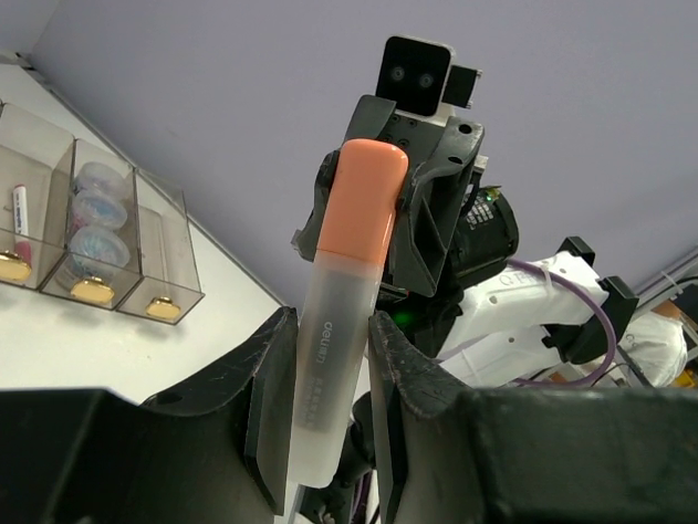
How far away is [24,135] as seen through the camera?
1.773ft

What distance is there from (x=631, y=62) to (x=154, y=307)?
731 millimetres

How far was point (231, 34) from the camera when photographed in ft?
2.25

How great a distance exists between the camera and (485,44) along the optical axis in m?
0.64

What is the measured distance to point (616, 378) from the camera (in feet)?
2.59

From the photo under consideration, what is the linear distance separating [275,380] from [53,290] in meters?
0.45

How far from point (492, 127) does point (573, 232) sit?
0.22 m

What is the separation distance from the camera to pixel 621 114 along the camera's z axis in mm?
647

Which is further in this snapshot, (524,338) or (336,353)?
(524,338)

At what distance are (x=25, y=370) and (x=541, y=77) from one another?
0.74 meters

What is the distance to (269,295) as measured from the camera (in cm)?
77.4

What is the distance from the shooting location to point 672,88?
2.055ft

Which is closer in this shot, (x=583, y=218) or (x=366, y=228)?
(x=366, y=228)

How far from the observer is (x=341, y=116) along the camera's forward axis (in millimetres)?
706

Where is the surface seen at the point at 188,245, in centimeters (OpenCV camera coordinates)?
(-21.9, -2.2, 59.1)

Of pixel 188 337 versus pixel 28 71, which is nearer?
pixel 188 337

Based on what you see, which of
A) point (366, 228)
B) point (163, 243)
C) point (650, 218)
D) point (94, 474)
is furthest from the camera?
point (650, 218)

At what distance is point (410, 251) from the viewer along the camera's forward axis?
17.6 centimetres

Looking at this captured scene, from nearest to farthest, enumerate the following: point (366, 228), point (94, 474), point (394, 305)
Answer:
point (94, 474) → point (366, 228) → point (394, 305)

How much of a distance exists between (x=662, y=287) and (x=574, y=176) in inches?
9.64

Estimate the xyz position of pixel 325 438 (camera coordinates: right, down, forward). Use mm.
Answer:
(-8, 61, 149)

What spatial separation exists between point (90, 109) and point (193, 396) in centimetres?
85.3

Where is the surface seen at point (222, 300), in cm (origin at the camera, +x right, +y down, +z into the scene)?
(-19.4, 5.9, 66.4)
